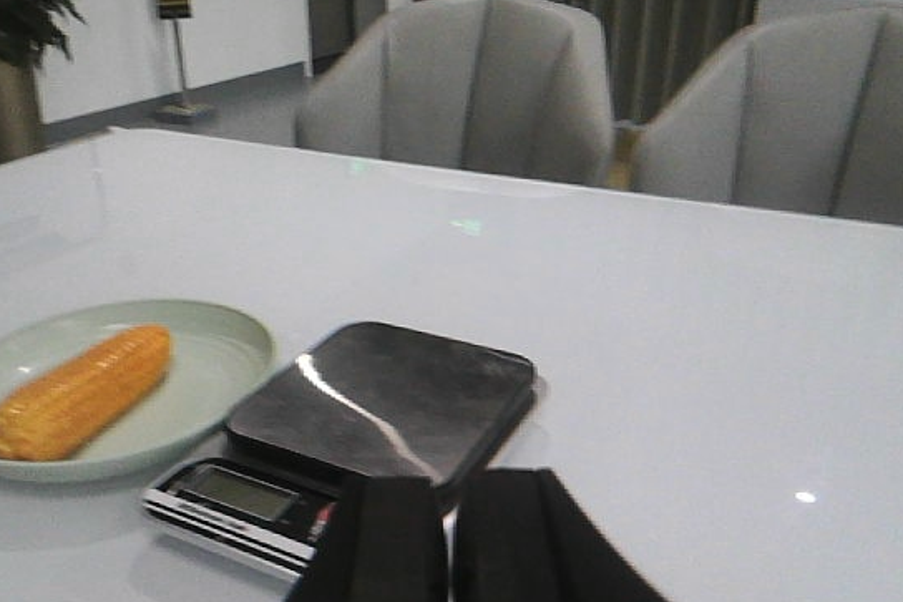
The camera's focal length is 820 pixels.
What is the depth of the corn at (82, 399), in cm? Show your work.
Actual size ≈ 4.4 cm
Edge pixels: (62, 363), (99, 429)
Apparent size = √((99 - 62)² + (429 - 363)²) = 76 px
Distance = focal length · actual size / apparent size = 820 · 4.4 / 76 = 47.5 cm
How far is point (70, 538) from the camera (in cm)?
41.1
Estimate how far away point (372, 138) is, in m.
1.26
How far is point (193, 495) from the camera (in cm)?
40.2
